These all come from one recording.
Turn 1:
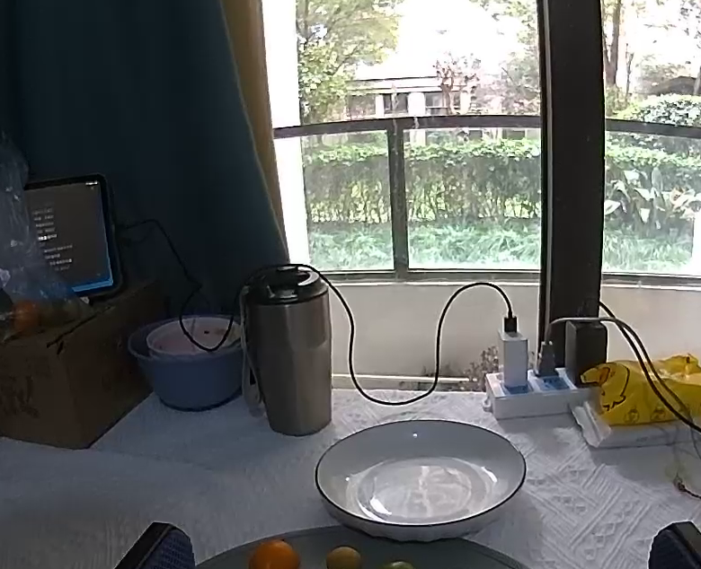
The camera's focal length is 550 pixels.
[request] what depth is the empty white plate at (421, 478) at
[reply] 466 mm
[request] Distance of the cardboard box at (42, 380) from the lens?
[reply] 538 mm
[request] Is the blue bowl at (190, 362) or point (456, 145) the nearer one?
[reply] the blue bowl at (190, 362)
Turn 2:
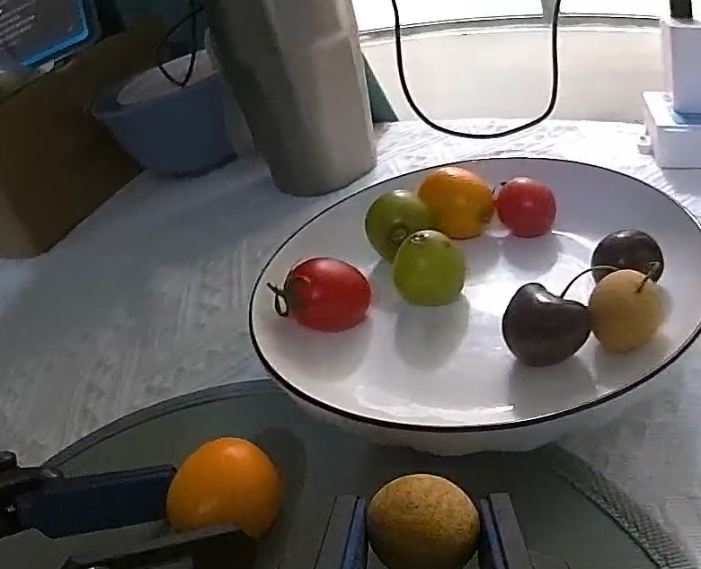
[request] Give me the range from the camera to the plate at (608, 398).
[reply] 129 mm
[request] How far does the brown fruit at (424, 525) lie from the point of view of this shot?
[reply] 103 mm
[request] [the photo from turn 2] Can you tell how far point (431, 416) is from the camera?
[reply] 173 mm
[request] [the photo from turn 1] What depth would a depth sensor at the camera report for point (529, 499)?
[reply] 425 mm
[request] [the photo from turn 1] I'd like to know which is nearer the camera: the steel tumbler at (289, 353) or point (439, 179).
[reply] the steel tumbler at (289, 353)
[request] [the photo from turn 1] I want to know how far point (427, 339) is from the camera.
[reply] 2109 mm
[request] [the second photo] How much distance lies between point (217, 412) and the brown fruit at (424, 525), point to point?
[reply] 132 mm
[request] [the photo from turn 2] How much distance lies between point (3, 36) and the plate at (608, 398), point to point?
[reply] 610 mm
